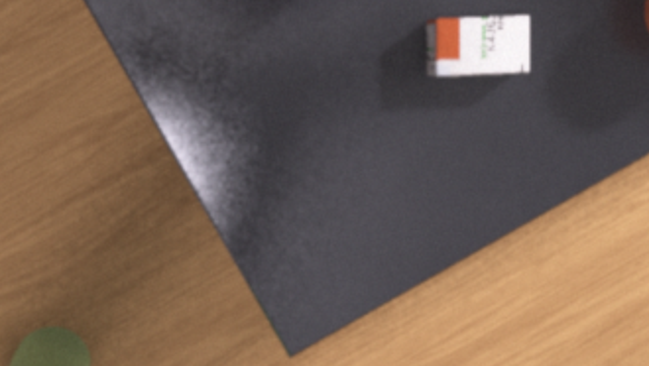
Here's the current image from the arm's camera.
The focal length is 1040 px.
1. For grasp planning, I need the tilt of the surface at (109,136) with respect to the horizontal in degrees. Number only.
0
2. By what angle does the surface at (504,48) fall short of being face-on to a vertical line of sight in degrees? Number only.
0
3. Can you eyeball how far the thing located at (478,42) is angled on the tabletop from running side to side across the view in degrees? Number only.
2
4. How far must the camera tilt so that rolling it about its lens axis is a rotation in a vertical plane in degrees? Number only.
79
